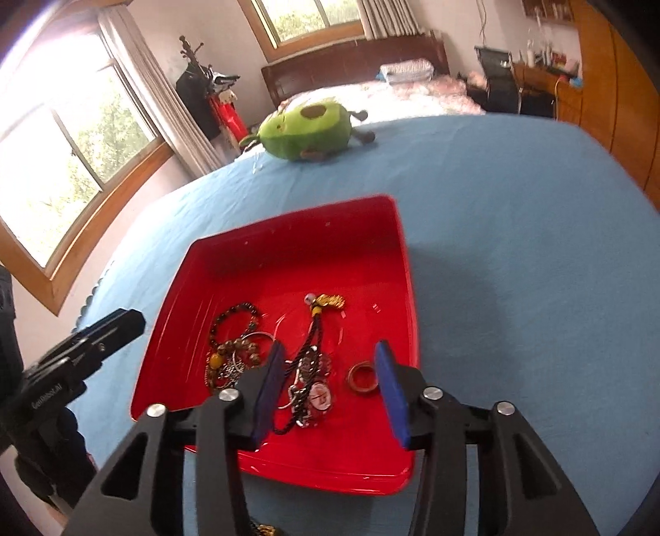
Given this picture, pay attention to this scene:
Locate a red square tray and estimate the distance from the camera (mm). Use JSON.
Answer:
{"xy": [256, 256], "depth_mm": 298}

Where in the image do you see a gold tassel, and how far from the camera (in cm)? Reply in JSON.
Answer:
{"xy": [330, 300], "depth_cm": 24.5}

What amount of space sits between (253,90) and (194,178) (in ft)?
4.059

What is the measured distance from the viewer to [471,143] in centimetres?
34.2

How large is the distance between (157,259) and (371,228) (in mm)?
456

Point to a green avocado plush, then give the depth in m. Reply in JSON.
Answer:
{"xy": [305, 128], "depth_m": 0.395}

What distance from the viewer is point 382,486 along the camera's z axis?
99 millimetres

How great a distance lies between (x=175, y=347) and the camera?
9.55 inches

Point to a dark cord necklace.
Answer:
(309, 342)

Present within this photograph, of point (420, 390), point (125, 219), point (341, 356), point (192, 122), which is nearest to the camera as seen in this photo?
point (420, 390)

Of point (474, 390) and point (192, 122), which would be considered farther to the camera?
point (192, 122)

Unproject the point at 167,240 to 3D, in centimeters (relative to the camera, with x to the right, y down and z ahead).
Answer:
(-36.7, -9.1, 48.4)

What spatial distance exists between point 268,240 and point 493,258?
0.805 ft

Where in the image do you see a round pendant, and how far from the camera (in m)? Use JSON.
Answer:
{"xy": [321, 396], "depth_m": 0.183}

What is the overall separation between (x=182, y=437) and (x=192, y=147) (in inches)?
84.18

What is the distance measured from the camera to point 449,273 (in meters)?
0.226

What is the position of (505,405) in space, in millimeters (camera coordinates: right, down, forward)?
(59, 42, 62)

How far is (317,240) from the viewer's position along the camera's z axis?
0.887 feet

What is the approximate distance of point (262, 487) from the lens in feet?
0.529

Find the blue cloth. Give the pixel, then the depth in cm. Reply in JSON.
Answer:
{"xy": [515, 247], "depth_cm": 21.4}

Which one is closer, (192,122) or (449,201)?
(449,201)

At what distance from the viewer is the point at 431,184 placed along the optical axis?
307 millimetres

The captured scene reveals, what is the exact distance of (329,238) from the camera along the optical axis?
0.872ft
